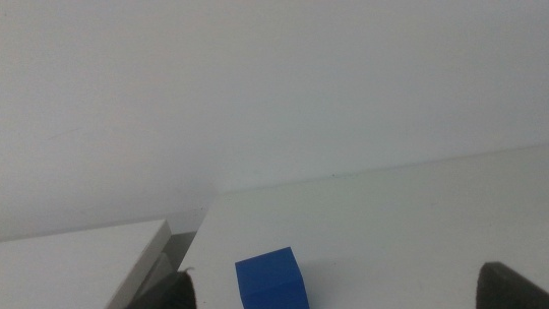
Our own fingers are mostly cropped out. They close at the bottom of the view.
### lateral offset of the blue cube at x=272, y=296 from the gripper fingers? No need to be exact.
Should be 4 centimeters to the left.

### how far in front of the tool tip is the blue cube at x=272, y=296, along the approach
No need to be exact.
20 centimeters ahead.

